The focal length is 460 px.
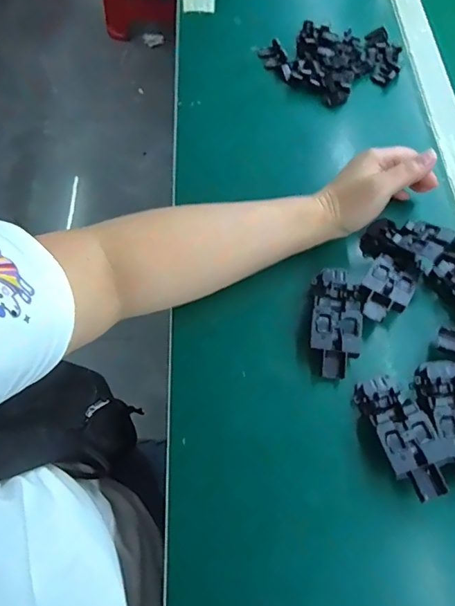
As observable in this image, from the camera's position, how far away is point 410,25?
1.978 feet

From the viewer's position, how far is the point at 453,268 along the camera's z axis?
424 millimetres

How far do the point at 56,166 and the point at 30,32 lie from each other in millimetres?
642

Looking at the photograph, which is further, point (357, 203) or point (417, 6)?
point (417, 6)

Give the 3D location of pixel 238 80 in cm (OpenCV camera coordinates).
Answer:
(1.4, -27.1, 55.8)

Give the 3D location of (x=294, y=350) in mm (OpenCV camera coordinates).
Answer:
(60, 42, 407)

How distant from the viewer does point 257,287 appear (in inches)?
16.64

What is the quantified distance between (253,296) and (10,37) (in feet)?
6.006

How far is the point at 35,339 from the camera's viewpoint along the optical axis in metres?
0.253

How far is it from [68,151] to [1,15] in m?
0.708

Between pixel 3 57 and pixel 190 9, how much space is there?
143.2 centimetres

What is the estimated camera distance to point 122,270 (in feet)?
1.156

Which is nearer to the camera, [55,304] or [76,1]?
[55,304]

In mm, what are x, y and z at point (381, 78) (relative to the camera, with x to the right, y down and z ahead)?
(188, -275, 555)

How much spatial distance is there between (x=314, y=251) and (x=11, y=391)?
284mm

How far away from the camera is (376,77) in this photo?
0.560 meters

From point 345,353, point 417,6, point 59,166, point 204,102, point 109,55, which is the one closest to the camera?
point 345,353

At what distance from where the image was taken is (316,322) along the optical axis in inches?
15.60

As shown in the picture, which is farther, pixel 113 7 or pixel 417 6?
pixel 113 7

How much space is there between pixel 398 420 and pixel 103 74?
65.80 inches

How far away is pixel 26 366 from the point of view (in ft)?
0.847

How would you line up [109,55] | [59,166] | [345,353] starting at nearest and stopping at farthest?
[345,353], [59,166], [109,55]

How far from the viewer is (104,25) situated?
174.5cm
